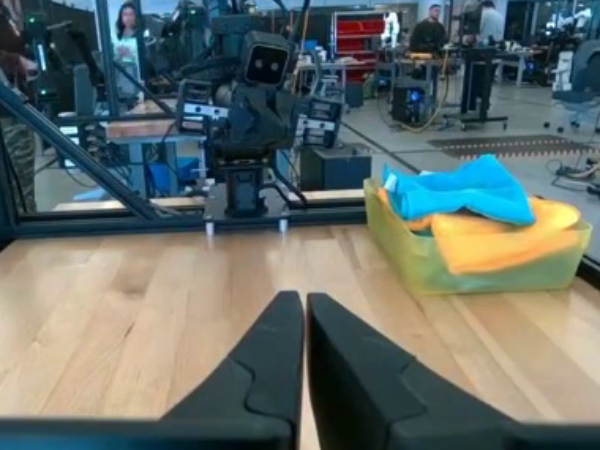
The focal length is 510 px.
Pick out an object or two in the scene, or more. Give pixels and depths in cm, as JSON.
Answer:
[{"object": "orange towel", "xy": [502, 234], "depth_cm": 56.6}, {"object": "teal-blue towel", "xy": [463, 185], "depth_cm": 62.4}]

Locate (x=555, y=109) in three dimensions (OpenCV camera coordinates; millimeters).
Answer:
(2168, -984, 4636)

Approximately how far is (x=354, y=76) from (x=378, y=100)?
12.72 inches

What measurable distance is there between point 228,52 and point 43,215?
0.394 m

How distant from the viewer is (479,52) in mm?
4566

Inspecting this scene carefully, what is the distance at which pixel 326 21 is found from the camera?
176.36 inches

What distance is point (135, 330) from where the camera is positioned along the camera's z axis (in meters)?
0.481

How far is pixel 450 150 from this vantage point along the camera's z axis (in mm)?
3941

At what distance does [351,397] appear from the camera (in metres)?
0.072

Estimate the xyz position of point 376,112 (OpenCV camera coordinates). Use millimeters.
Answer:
(678, -1014, 4769)

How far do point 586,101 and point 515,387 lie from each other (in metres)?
4.540

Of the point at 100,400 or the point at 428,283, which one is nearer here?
the point at 100,400

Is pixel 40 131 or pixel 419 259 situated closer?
pixel 419 259

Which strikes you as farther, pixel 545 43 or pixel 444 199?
pixel 545 43

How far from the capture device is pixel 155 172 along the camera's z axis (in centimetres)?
199.9

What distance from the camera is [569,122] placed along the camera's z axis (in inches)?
177.99

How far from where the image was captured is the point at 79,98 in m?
2.088

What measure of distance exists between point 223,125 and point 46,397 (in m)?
0.330
